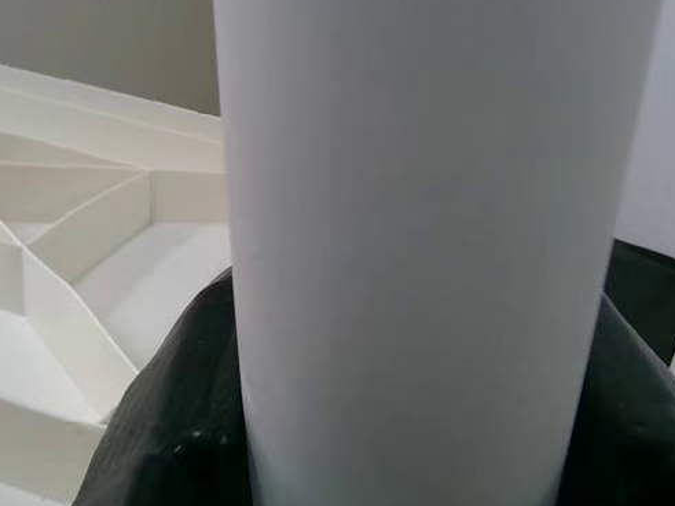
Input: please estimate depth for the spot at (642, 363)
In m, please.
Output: about 0.063 m
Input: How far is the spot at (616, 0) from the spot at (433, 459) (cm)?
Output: about 4.5 cm
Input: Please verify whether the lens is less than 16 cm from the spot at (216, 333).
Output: yes
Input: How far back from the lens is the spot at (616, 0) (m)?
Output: about 0.047 m
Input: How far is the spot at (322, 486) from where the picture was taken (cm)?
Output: about 5.8 cm
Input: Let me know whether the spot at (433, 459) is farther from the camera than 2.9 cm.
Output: yes
